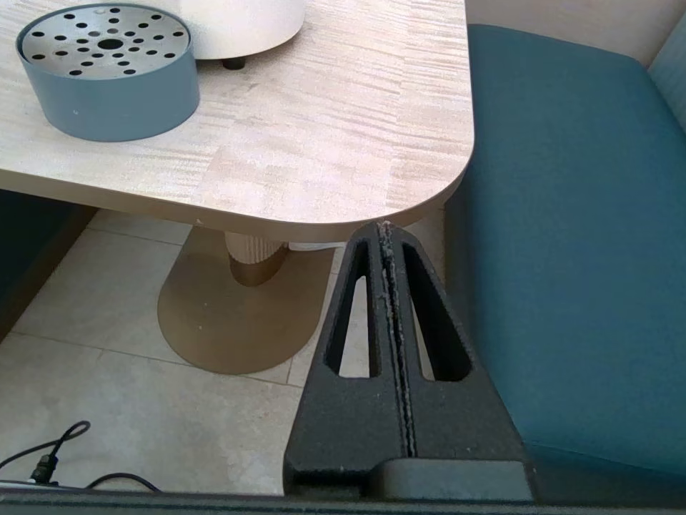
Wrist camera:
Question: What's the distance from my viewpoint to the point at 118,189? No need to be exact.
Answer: 30 centimeters

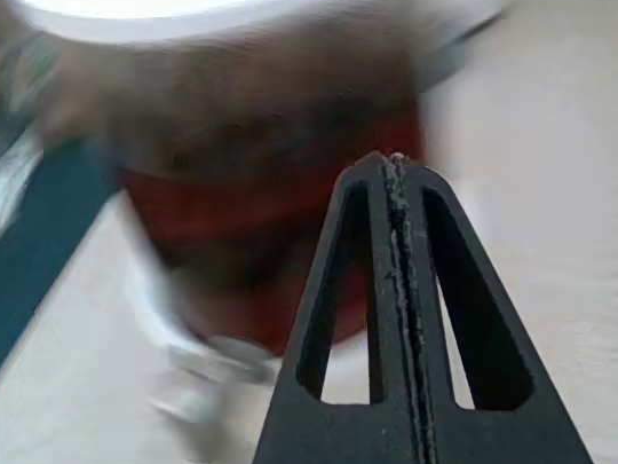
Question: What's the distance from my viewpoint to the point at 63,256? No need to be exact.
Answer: 136 centimeters

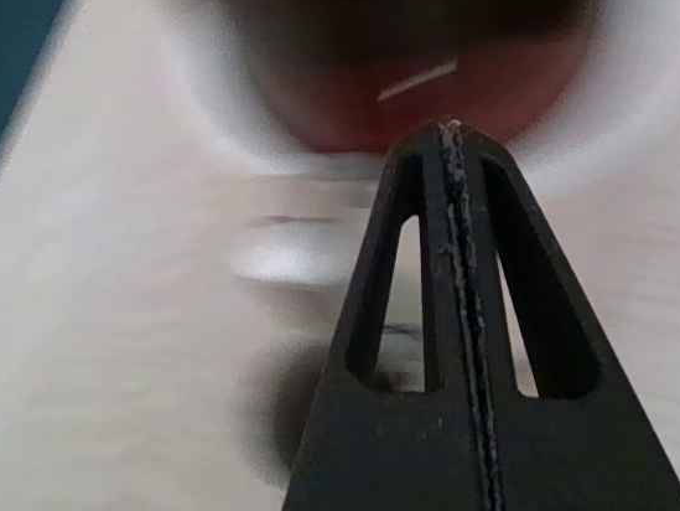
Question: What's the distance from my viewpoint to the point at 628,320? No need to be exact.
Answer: 49 centimeters

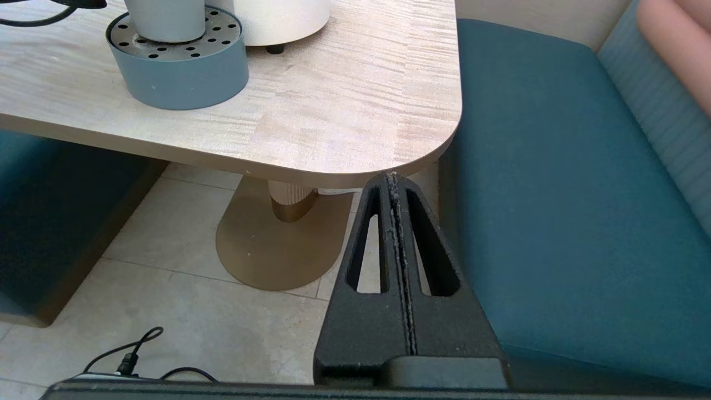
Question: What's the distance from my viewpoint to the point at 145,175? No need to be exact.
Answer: 109 centimeters

